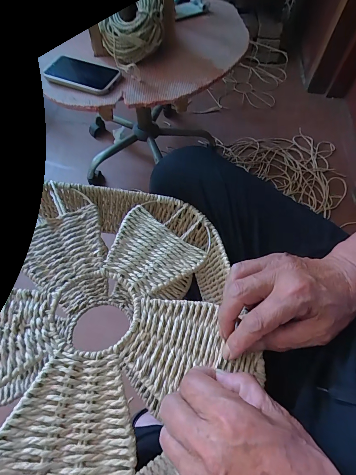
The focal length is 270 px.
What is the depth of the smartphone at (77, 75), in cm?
55.6
